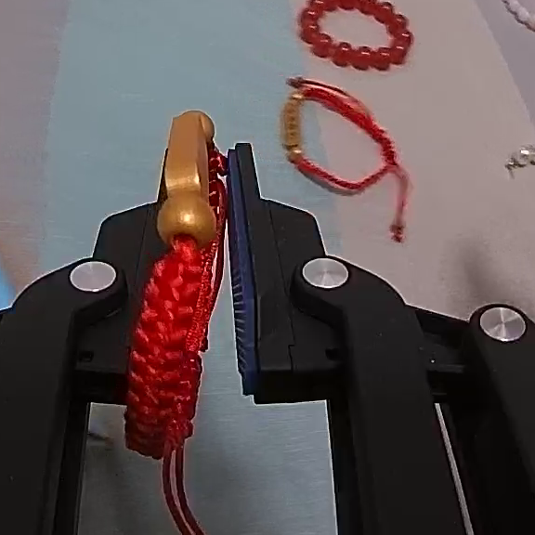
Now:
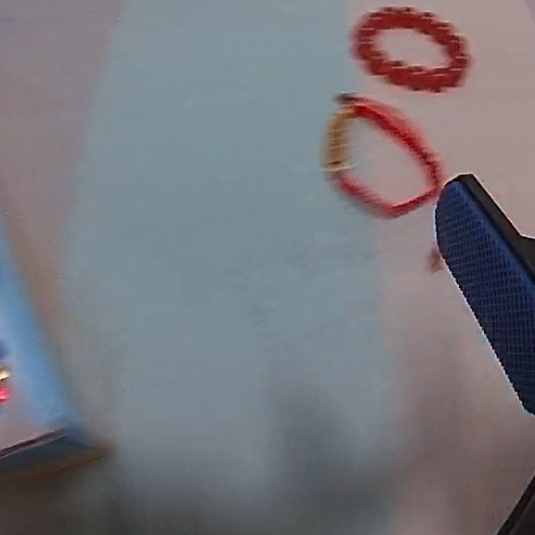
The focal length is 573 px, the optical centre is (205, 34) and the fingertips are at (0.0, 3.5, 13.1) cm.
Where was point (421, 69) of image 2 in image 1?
[367, 49]
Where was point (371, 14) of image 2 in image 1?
out of view
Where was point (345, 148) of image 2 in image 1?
[301, 131]
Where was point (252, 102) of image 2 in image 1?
[206, 92]
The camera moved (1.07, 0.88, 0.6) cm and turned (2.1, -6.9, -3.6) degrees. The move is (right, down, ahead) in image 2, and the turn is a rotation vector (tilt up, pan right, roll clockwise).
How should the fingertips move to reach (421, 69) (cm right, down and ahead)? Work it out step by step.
In image 1: (367, 49)
Lens distortion: too large to triangulate
Depth by eye ≈ 32.7 cm
Right of the camera ≈ 13.0 cm
Down from the camera ≈ 2.1 cm
From the fingertips = (right, down, depth) − fingertips = (13.0, 2.1, 32.7) − (0.0, 3.5, 13.1) = (13.0, -1.4, 19.6) cm
Between the fingers? no
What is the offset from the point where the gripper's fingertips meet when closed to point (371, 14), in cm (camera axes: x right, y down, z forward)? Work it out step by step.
In image 1: out of view, so can't triangulate
Depth by eye ≈ 36.5 cm
Right of the camera ≈ 10.9 cm
Down from the camera ≈ -1.3 cm
From the fingertips = (right, down, depth) − fingertips = (10.9, -1.3, 36.5) − (0.0, 3.5, 13.1) = (10.9, -4.8, 23.4) cm
Between the fingers? no
